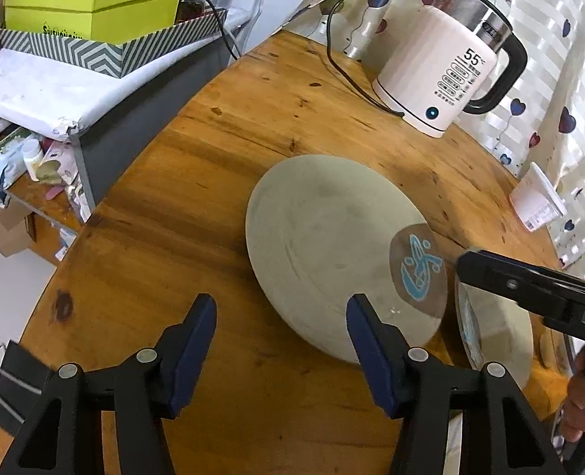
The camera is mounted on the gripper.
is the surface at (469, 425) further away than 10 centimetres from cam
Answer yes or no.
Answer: no
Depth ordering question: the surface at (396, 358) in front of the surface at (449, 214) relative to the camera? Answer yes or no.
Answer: yes
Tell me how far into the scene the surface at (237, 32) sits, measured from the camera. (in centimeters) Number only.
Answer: 42.6
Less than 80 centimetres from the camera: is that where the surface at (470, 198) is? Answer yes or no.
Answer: yes
